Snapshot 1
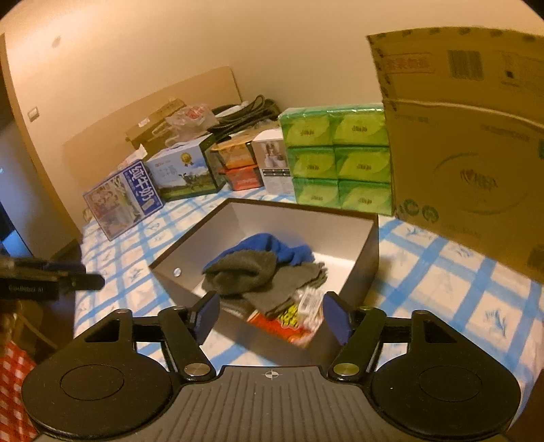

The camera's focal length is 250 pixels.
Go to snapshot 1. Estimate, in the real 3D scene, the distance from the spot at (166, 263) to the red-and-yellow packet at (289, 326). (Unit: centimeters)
26.0
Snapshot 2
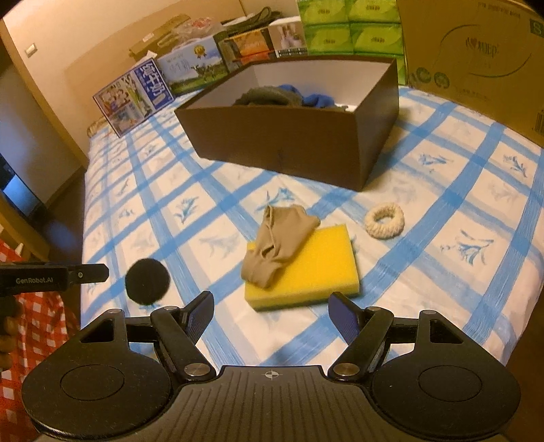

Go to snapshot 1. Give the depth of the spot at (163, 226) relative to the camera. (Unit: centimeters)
82.6
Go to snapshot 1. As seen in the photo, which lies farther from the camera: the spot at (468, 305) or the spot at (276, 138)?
spot at (276, 138)
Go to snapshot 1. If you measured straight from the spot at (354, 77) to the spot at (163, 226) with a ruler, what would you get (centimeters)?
99.9
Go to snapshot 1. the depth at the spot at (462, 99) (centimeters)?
25.6
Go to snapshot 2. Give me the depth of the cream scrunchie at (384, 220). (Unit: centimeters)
28.2
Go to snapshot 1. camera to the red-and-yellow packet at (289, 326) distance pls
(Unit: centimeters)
39.0
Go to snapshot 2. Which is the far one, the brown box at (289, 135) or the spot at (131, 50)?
spot at (131, 50)
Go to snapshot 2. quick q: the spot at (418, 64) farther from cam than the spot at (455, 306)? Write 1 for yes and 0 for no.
1
